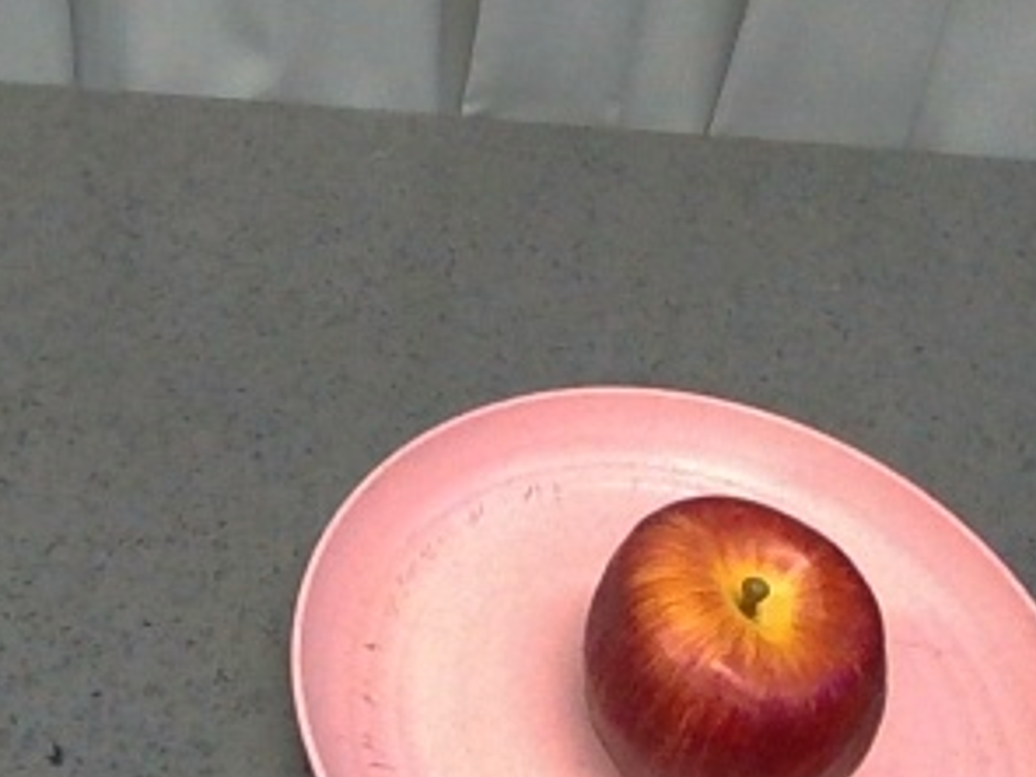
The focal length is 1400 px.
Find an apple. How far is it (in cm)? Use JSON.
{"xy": [736, 645], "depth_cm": 34.5}
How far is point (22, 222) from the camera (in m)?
0.61
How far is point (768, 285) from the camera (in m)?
0.60
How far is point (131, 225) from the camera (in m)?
0.61
